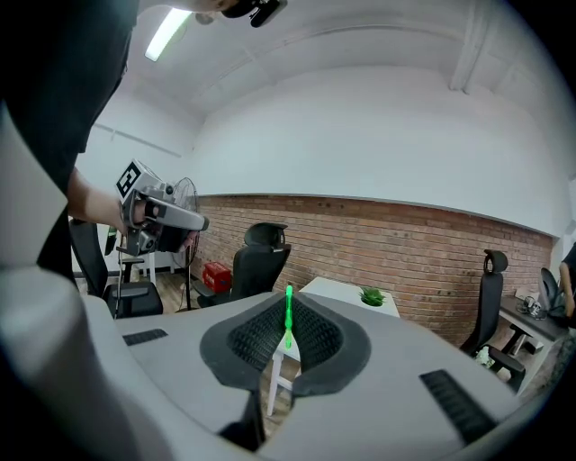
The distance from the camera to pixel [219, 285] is 4.7 ft.
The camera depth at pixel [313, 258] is 3.9 ft.
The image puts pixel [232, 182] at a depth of 5.0 ft.
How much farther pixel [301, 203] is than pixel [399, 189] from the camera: 1.5 ft.
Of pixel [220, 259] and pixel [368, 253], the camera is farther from pixel [220, 259].
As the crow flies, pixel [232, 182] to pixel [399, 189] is 5.4 ft.
